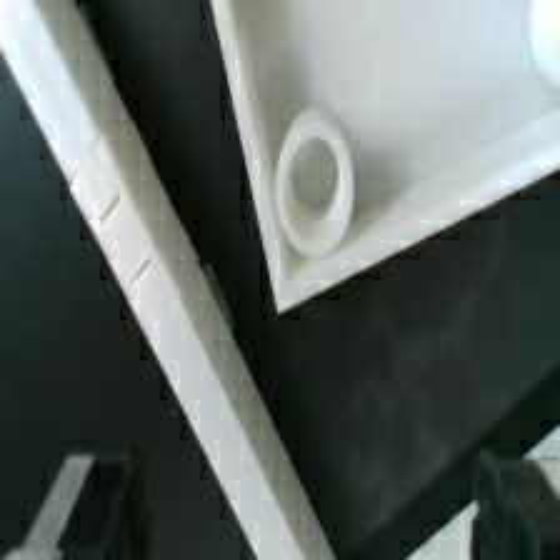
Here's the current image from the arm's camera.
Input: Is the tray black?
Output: No, it's white.
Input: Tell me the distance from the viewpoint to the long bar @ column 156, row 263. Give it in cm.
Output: 17.0 cm
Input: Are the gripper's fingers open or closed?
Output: Open.
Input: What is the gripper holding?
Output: Nothing.
